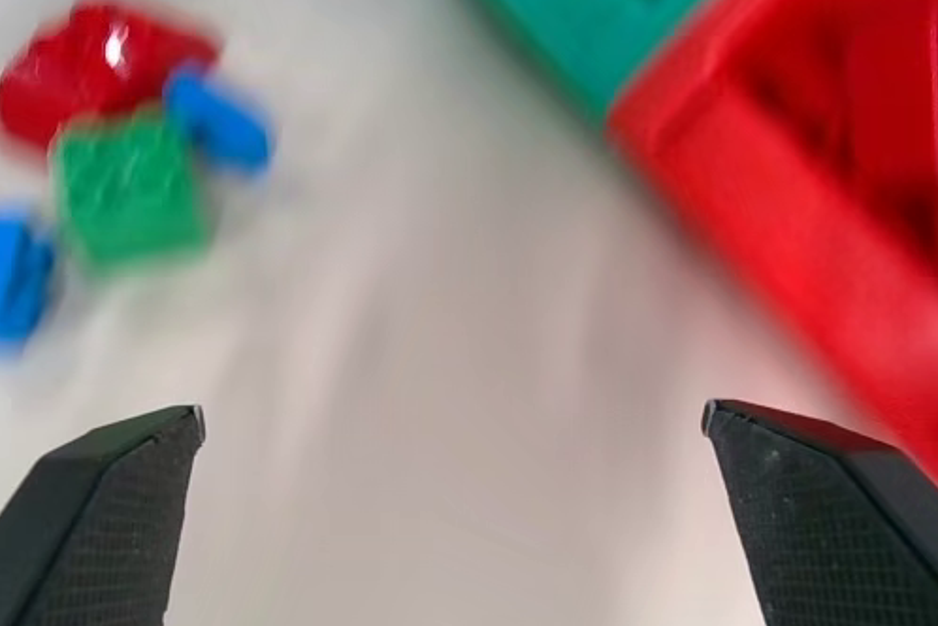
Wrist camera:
**For the blue block at (226, 127), is its width over 1.6 inches? Return a boolean.**
false

**What's the distance from my viewpoint to the blue block at (226, 127) (inches)? A rough figure will do.**
8 inches

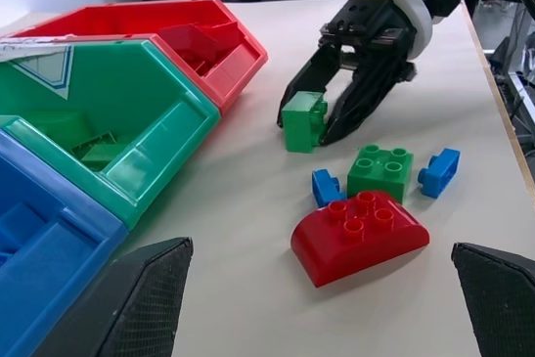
**For the red block at (360, 232), is its width over 0.7 inches? Return a boolean.**
true

**What's the distance from my viewpoint to the blue block at (436, 176) (inches)? A rough figure will do.**
9 inches

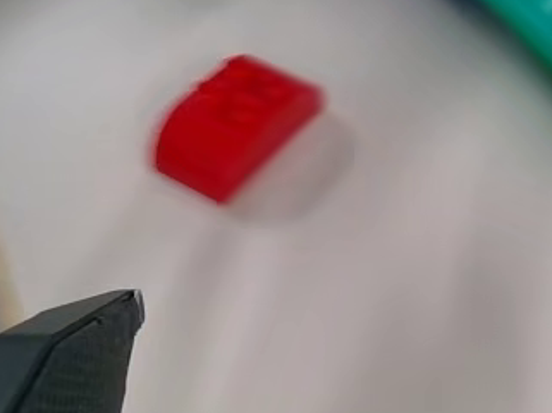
**What's the distance from my viewpoint to the red block at (245, 110) (inches)? A rough figure will do.**
9 inches

